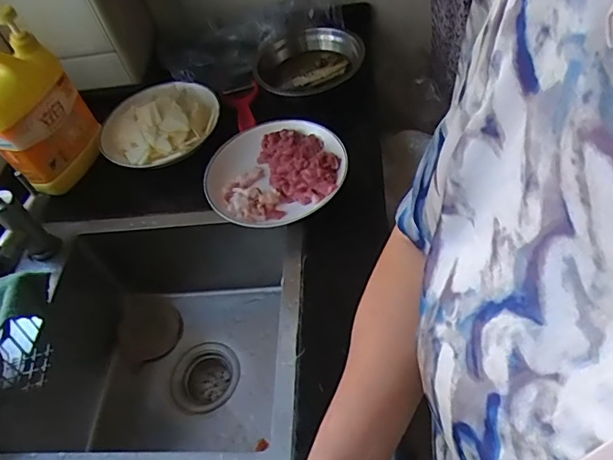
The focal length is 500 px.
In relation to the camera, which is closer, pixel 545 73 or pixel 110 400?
pixel 545 73

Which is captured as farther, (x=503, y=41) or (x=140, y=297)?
(x=140, y=297)

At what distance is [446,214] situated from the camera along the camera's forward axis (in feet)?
0.978

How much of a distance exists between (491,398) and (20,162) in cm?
70.6

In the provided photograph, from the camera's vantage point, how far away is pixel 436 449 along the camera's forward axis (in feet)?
1.571

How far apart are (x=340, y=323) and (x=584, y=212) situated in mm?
389

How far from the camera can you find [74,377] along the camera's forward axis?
2.468ft

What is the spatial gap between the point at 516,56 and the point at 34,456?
1.953 ft

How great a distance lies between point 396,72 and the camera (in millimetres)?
994

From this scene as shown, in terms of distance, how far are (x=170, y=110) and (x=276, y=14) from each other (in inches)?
10.38

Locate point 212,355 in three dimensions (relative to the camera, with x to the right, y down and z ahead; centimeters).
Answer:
(-14.9, 19.9, 78.4)

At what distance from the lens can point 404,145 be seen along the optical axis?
0.878 meters

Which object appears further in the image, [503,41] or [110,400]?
[110,400]

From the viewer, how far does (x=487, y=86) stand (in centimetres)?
26.9

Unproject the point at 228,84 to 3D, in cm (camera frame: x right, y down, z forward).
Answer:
(-13.7, -25.6, 87.1)

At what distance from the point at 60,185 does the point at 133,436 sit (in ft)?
1.291

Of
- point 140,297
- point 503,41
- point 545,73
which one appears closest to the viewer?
point 545,73

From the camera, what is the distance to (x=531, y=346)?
0.246 meters

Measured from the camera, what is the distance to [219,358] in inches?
31.09

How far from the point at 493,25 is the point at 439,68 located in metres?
0.654

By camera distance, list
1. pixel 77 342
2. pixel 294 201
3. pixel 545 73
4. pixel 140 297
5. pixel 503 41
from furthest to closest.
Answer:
pixel 140 297, pixel 77 342, pixel 294 201, pixel 503 41, pixel 545 73

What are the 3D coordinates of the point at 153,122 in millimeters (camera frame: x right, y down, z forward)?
(-242, -169, 781)

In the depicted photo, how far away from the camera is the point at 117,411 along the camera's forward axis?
2.331ft
